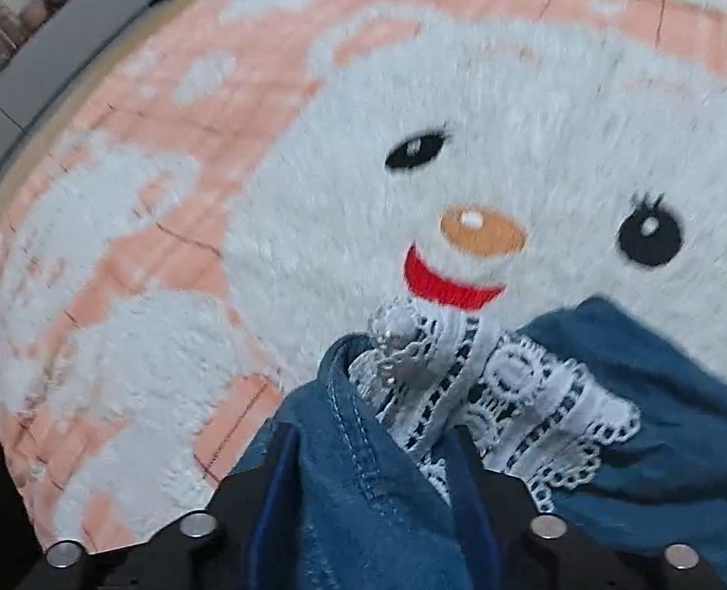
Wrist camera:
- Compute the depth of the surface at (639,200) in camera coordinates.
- 15.9 cm.
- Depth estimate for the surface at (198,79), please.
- 35.1 cm.
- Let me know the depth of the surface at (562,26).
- 22.5 cm.
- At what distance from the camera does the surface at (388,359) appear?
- 11.9 cm.
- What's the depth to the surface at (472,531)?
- 7.9 cm.
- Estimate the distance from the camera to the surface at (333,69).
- 27.6 cm.
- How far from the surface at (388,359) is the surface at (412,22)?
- 25.9 cm.
